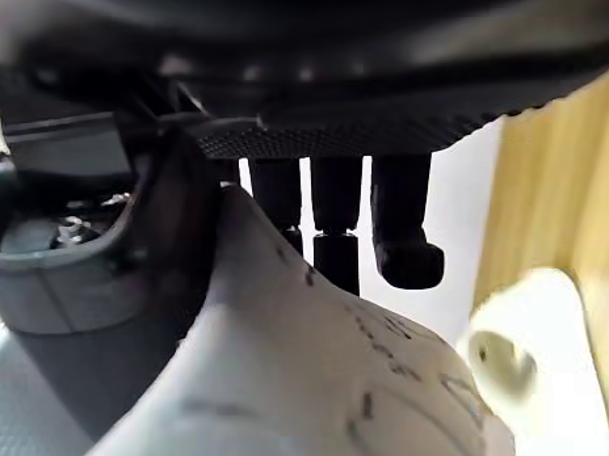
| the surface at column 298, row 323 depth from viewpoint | 6.5 centimetres |
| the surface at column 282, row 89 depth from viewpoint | 5.5 centimetres |
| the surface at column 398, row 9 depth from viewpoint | 4.6 centimetres |
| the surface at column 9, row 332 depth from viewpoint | 5.4 centimetres |
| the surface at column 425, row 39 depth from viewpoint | 5.0 centimetres |
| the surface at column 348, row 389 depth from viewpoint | 6.0 centimetres |
